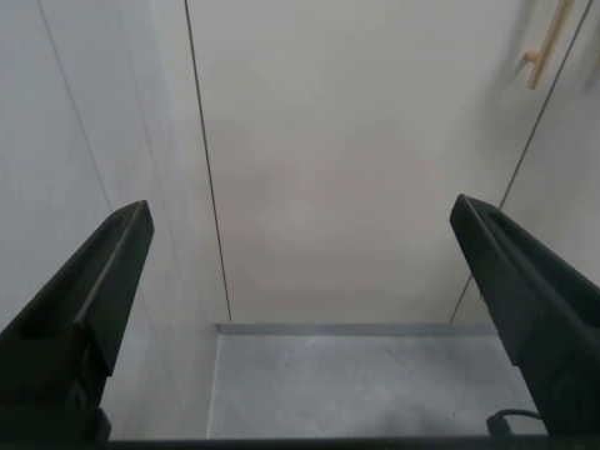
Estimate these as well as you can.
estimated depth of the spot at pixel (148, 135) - 34.9 centimetres
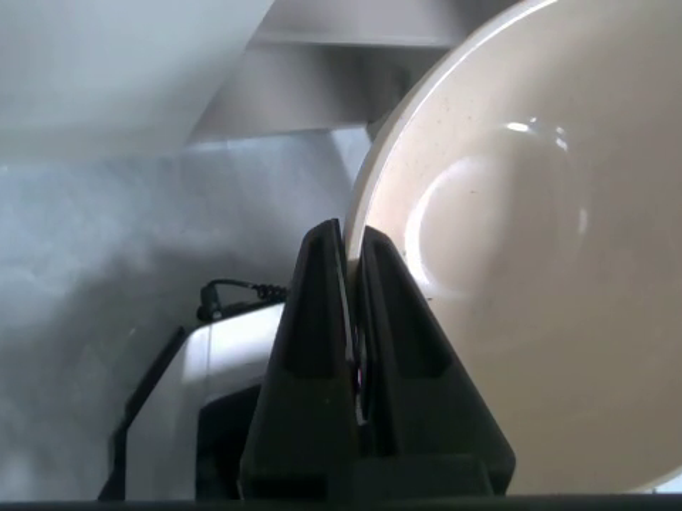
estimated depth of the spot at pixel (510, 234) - 16.9 centimetres
